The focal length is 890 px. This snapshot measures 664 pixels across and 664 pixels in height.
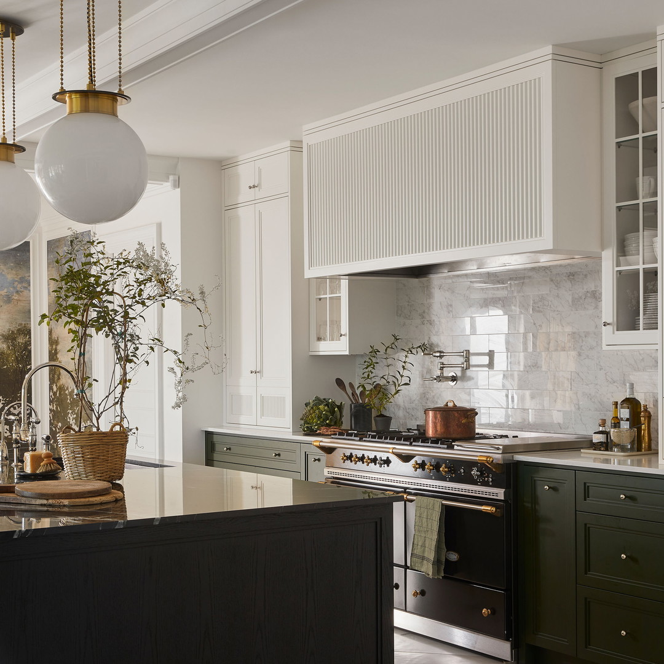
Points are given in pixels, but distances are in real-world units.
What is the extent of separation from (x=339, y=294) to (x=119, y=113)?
67.3 inches

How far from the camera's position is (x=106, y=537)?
7.34 ft

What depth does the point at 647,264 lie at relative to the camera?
12.8 ft

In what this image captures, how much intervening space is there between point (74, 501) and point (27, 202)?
3.79 feet

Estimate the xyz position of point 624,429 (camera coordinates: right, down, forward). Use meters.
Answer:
(1.34, 0.45, 4.09)

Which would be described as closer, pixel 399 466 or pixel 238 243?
pixel 399 466

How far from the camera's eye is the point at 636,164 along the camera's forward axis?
4070 mm

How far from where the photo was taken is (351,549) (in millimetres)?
2609

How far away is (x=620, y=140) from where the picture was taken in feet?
13.4

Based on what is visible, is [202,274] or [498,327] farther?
[202,274]

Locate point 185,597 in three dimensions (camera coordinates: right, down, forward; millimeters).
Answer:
(-385, 700, 2357)

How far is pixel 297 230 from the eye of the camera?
576cm

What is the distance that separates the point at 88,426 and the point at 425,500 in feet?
6.63

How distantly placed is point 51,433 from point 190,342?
2.24 meters

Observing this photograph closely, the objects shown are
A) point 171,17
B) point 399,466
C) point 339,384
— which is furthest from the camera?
point 339,384

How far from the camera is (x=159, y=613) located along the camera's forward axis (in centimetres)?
232

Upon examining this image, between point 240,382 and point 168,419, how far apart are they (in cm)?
61

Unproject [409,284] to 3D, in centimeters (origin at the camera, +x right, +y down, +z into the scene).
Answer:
(49, -30, 567)

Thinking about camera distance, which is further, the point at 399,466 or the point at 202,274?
the point at 202,274

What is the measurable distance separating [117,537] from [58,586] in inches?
7.0

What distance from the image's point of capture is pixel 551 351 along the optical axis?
469 cm

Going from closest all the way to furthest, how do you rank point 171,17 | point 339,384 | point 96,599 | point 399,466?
1. point 96,599
2. point 171,17
3. point 399,466
4. point 339,384

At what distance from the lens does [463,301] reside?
523 centimetres
